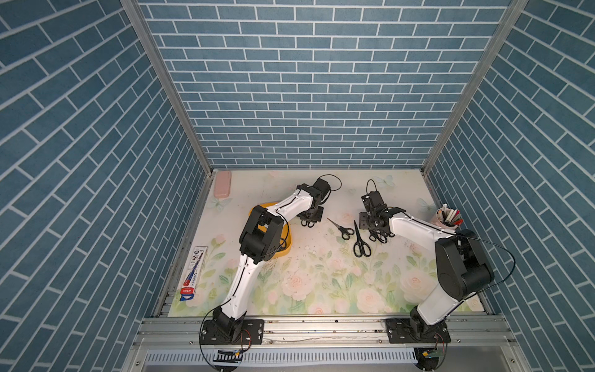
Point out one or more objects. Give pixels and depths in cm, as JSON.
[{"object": "pink pencil case", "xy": [222, 184], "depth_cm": 113.6}, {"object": "aluminium base rail", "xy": [359, 344], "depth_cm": 73.2}]
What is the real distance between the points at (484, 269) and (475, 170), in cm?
56.9
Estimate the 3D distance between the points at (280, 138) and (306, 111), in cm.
19.0
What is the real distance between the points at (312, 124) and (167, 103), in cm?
60.4
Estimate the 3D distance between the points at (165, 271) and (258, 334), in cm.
46.2
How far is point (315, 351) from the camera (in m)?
0.726
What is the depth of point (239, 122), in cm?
105.1
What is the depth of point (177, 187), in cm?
98.4
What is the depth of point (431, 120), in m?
1.048
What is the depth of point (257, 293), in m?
0.834
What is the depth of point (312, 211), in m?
0.857
